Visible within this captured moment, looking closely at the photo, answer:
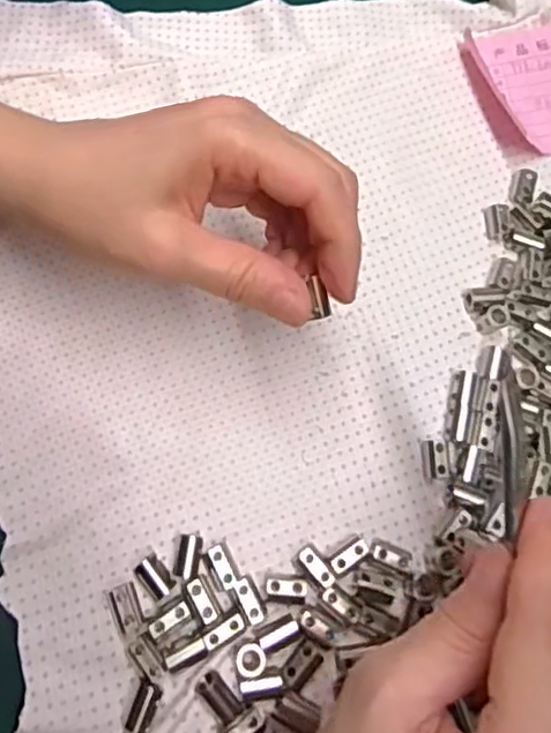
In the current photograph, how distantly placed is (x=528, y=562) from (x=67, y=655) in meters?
0.16

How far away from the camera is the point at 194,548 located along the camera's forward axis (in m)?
0.26

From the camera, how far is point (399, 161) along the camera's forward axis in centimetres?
31.3

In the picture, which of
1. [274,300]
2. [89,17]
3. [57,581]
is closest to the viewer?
[274,300]

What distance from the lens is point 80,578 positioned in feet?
0.87

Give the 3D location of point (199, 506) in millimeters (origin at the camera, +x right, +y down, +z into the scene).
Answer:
(-29, 50, 275)

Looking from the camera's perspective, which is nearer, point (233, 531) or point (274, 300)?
point (274, 300)

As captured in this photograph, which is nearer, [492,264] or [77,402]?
[77,402]

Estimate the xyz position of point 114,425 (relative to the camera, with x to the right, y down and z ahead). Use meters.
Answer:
(-0.062, 0.021, 0.275)

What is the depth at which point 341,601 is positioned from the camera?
26.8cm

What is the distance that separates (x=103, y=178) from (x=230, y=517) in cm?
13.9

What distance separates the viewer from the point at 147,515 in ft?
0.89

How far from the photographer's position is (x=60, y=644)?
0.26 meters

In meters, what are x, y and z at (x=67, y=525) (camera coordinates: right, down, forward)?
(-0.076, 0.056, 0.265)

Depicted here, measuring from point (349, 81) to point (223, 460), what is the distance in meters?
0.18

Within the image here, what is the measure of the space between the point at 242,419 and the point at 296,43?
179 millimetres

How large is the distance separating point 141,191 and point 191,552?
13.2cm

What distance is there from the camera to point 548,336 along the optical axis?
295mm

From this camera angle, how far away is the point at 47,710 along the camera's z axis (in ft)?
0.83

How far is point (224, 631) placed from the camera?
0.856 feet

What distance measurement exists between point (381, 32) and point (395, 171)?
0.247ft

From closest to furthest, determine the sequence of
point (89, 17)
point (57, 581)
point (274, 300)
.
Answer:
point (274, 300) < point (57, 581) < point (89, 17)
